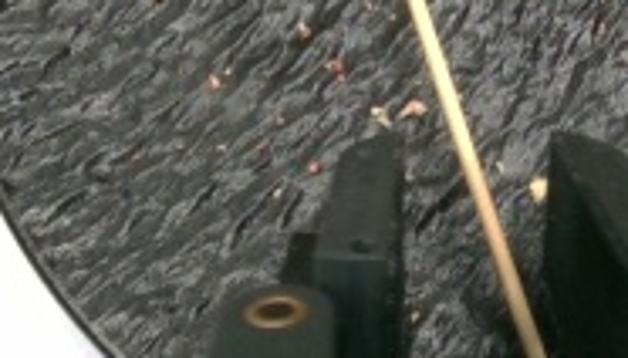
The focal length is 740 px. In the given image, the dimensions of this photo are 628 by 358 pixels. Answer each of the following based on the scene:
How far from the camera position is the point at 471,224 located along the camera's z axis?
0.117 m

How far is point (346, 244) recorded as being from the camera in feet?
0.242

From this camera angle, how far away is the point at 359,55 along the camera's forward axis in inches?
4.98

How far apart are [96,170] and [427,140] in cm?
5.3

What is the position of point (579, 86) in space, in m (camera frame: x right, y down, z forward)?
(0.046, -0.016, 0.122)

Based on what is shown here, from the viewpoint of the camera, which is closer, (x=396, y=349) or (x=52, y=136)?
(x=396, y=349)

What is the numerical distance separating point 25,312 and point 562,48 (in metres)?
0.105

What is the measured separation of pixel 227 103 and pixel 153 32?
0.018 metres

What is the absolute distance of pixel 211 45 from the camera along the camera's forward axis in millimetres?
127

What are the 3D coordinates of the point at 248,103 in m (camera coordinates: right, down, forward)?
(-0.011, -0.013, 0.125)

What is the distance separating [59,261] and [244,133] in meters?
0.034

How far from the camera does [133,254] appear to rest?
11.5 cm

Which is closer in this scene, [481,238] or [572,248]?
[572,248]

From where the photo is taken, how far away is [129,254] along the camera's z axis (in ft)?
0.376

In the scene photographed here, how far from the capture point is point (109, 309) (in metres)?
0.111

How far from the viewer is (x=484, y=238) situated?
0.383 ft

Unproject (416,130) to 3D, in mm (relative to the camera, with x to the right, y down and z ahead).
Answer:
(18, -8, 123)

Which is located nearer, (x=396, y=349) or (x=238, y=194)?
(x=396, y=349)

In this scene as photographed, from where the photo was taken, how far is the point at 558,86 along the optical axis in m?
0.122
